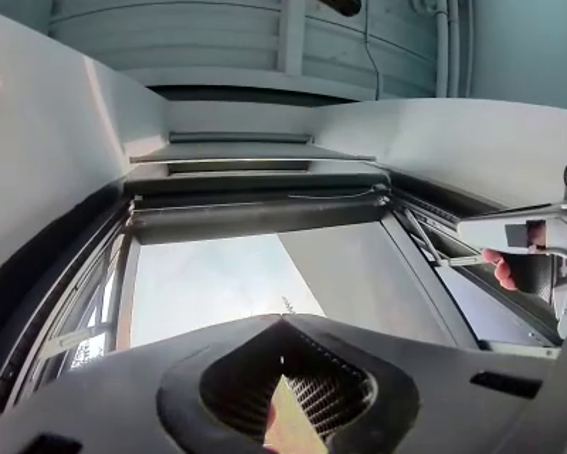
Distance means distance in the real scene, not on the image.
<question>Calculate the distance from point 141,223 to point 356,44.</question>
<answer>roughly 1772 millimeters</answer>
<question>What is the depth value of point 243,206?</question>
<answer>roughly 456 millimeters</answer>
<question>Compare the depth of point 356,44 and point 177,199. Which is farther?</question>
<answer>point 356,44</answer>
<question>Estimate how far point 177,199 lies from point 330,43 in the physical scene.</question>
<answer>roughly 1538 millimeters</answer>
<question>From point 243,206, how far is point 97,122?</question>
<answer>roughly 329 millimeters</answer>
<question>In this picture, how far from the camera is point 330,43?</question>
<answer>roughly 1175 millimeters</answer>
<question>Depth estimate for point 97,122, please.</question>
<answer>roughly 288 millimeters</answer>
